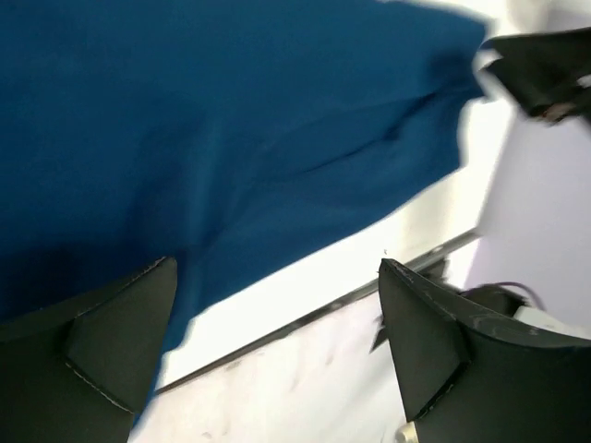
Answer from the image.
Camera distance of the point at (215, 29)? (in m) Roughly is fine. It's about 0.20 m away.
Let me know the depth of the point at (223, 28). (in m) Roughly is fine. The point at (223, 28) sits about 0.21 m away.
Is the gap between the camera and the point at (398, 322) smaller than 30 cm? Yes
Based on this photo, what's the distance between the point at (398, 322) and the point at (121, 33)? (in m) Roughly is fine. Somewhere around 0.18 m.
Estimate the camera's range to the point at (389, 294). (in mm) 133 mm.
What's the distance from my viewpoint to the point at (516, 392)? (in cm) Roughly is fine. 6 cm, roughly.
